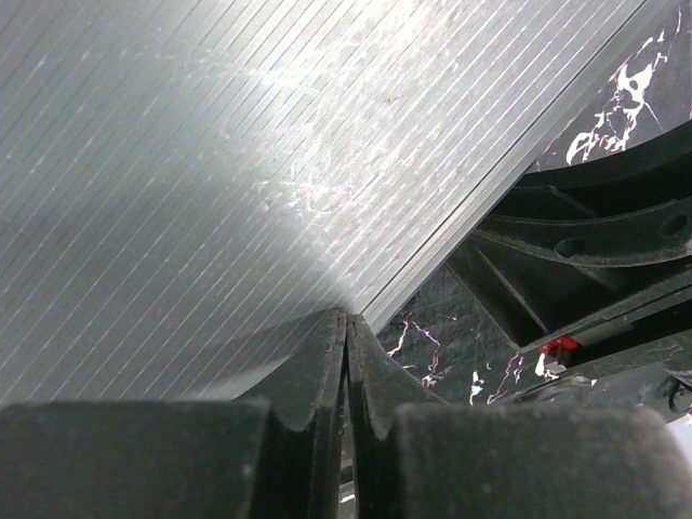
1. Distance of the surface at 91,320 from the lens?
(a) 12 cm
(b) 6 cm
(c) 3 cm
(a) 12 cm
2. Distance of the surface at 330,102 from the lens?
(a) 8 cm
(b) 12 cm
(b) 12 cm
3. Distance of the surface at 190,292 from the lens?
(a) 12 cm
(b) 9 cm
(a) 12 cm
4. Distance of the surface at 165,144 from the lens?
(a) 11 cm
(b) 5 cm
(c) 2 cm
(a) 11 cm
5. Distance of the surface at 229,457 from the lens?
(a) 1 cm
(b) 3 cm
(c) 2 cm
(b) 3 cm
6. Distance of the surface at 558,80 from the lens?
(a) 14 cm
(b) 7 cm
(a) 14 cm
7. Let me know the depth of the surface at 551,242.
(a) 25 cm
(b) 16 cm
(b) 16 cm
